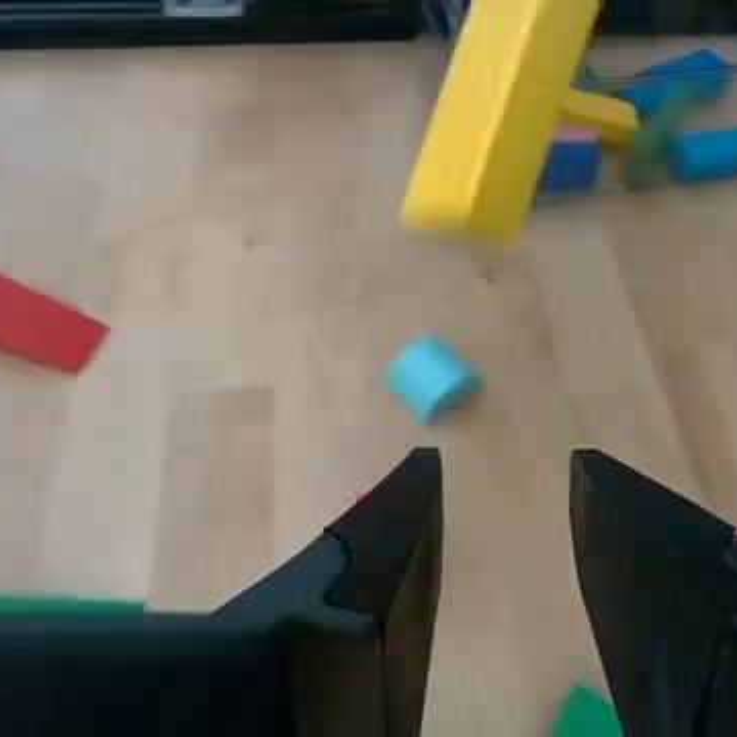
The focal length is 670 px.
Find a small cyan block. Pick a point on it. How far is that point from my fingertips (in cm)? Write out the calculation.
Where the fingertips would meet: at (504, 490), depth: about 11.0 cm
Small cyan block: at (432, 377), depth: about 30.2 cm
Forward = object depth - fingertip depth = 30.2 - 11.0 = 19.2 cm
Right of the fingertips: about -1.5 cm
Down from the fingertips: about -1.8 cm
Distance = sqrt(forward^2 + right^2 + down^2) = sqrt(19.2^2 + (-1.5)^2 + (-1.8)^2) = 19.3 cm
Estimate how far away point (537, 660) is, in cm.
25.4
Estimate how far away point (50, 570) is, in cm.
26.2
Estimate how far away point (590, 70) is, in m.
0.468
